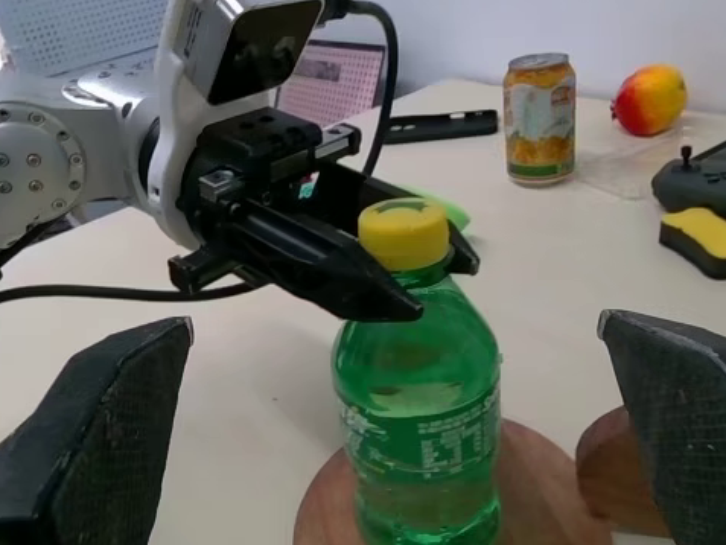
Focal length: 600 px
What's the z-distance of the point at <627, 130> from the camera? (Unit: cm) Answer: It's about 67.1 centimetres away.
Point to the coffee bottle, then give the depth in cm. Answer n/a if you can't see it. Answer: n/a
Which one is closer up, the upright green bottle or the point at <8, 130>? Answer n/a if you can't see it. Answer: The upright green bottle is closest.
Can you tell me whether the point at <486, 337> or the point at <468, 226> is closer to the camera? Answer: It looks like the point at <486, 337> is nearer.
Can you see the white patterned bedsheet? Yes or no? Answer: No
